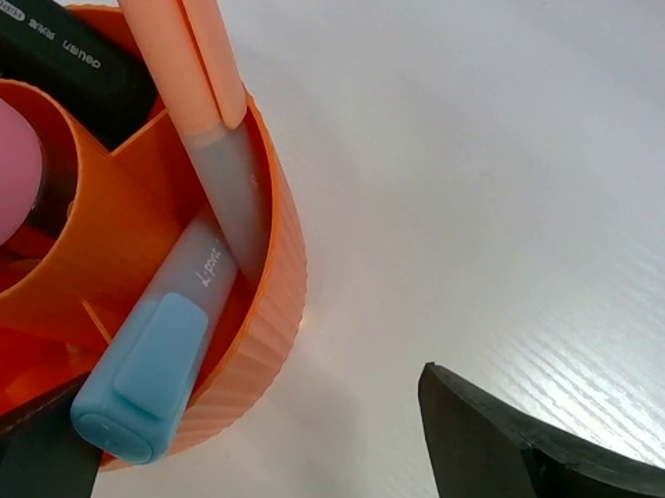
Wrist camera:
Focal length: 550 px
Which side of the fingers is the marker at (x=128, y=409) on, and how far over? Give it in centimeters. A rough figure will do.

left: 3 cm

